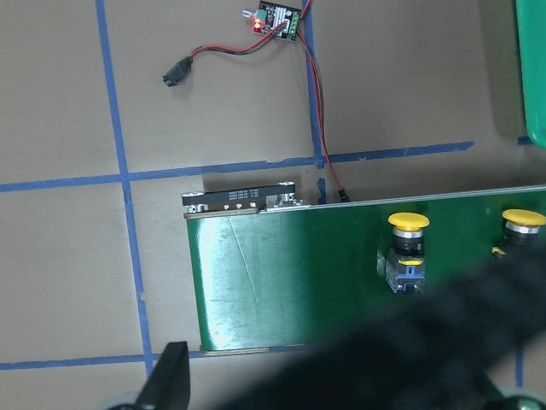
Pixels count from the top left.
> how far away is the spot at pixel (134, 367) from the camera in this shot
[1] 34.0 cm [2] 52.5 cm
[2] 52.5 cm
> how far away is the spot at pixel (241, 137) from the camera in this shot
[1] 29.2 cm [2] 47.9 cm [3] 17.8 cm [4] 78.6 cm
[2] 47.9 cm
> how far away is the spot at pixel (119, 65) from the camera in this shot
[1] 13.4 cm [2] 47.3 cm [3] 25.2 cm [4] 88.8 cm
[2] 47.3 cm
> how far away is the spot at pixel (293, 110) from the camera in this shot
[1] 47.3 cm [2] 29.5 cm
[1] 47.3 cm
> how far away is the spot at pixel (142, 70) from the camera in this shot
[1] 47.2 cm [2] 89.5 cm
[1] 47.2 cm
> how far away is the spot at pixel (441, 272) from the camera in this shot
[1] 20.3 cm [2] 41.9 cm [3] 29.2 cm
[2] 41.9 cm
